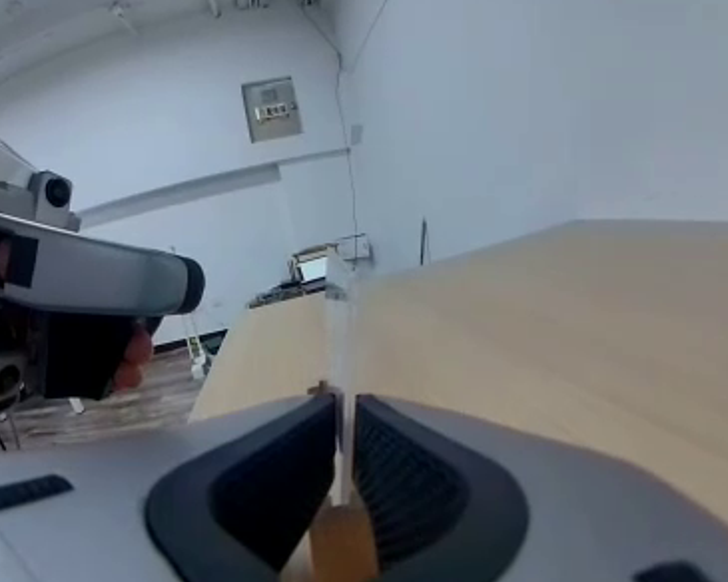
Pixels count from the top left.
Quick sanity check: the spot at [226, 311] more than 1.9 metres out from the camera?
1) No 2) Yes
2)
please estimate depth for the spot at [116, 427]
1) 5.08 metres 2) 2.84 metres 3) 1.59 metres
3)
Could you tell me how far apart the spot at [116, 427] and the spot at [433, 252] really are?
1) 2.36 metres 2) 0.54 metres 3) 1.13 metres
1)
